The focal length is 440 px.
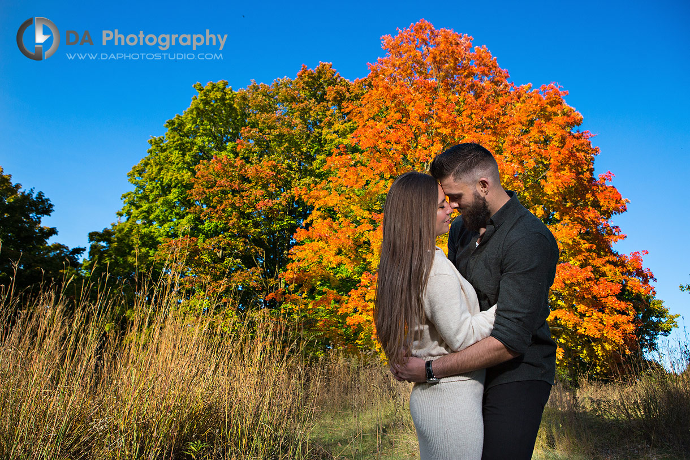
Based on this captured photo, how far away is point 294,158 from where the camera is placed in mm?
16953

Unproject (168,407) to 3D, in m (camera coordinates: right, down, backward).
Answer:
(-1.33, 1.33, -3.32)

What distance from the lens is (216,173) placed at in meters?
15.5

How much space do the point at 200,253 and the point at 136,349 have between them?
10767 millimetres

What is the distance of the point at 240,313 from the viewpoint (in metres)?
4.50

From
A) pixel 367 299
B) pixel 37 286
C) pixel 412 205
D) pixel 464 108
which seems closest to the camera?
pixel 412 205

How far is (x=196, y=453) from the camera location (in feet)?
11.2

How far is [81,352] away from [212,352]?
1.09 m

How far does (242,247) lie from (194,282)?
6851mm

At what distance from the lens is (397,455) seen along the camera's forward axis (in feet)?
15.6

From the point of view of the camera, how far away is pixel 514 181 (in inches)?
400

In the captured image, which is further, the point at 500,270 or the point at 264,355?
the point at 264,355

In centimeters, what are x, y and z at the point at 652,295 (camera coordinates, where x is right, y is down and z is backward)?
(963, 203, -1378)

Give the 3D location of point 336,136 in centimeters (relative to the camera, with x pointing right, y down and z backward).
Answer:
(-31, -329, -1555)

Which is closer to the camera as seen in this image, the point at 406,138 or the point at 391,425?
the point at 391,425

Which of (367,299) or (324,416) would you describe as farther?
(367,299)

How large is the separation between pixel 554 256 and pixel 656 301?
64.1ft

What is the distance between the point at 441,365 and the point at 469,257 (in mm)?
567

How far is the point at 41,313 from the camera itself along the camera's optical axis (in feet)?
13.6

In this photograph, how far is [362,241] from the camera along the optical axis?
12.0m

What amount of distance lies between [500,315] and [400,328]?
0.39 metres

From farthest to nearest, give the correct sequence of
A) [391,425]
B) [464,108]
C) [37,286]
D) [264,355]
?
[37,286]
[464,108]
[391,425]
[264,355]

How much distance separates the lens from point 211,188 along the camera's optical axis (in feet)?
49.8
